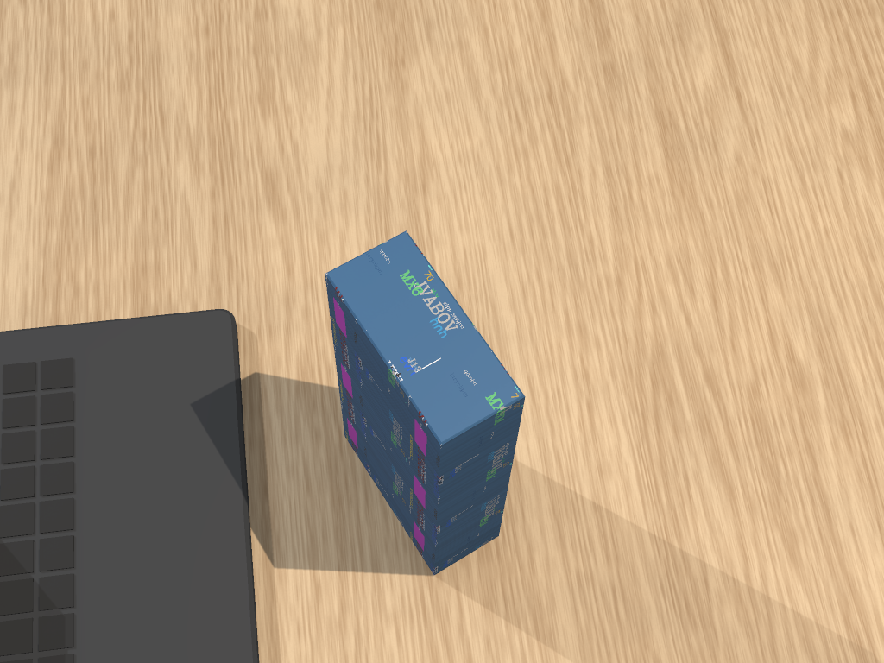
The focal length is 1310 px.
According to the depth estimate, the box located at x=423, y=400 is 19.4in from the camera.
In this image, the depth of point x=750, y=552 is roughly 25.4in.
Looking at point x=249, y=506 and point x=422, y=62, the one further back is point x=422, y=62.
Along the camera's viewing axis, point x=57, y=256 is 28.1in out.
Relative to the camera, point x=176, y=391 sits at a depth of 26.2in.
